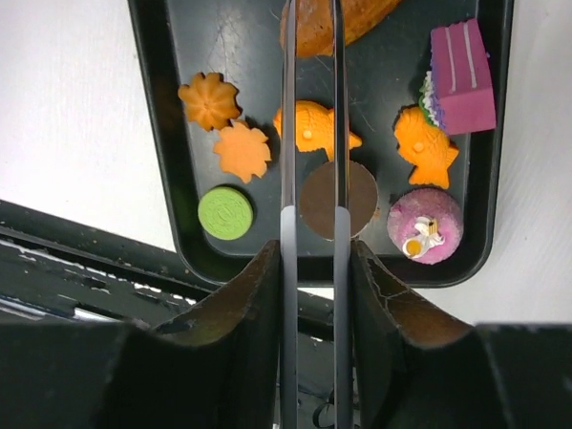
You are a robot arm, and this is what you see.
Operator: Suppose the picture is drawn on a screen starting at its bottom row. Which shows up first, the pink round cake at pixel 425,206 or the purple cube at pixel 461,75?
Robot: the pink round cake
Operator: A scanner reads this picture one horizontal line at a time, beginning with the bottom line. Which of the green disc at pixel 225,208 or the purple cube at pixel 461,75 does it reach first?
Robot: the green disc
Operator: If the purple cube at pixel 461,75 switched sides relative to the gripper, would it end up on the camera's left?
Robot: yes
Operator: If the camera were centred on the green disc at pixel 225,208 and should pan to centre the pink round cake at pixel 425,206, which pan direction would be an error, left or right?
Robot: left
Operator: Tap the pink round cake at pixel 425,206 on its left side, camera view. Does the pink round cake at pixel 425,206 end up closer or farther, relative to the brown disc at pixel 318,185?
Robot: farther
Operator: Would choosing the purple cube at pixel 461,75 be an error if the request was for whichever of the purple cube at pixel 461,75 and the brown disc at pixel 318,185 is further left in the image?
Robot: yes
